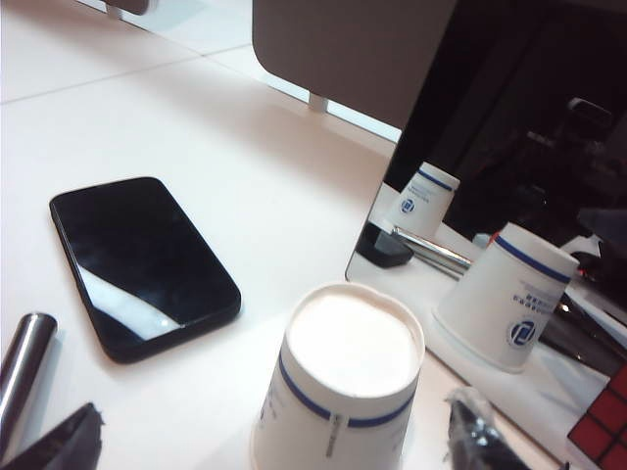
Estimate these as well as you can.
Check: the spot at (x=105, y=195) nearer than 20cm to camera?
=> no
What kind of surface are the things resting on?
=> A smooth white tabletop
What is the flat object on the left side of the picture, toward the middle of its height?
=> A black smartphone
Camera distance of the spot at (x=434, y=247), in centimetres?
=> 27.1cm
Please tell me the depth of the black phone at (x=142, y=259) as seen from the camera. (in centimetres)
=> 28.6cm
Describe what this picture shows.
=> A white table holds upside-down white paper cups with blue stripes, a black phone and a metallic cylindrical object, with a dark reflective panel and grey dividers behind them.
